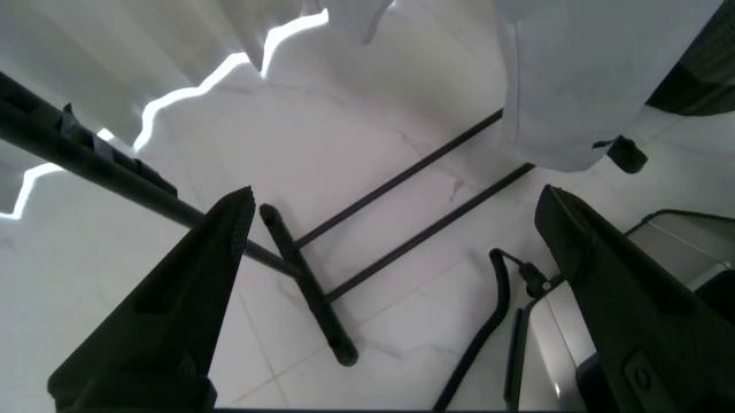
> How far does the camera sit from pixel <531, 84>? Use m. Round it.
About 0.44 metres
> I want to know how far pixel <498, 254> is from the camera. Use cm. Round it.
About 77 centimetres
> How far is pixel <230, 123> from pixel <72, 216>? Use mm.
About 483 millimetres
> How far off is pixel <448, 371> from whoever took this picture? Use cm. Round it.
About 72 centimetres
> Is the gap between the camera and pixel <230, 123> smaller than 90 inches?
Yes
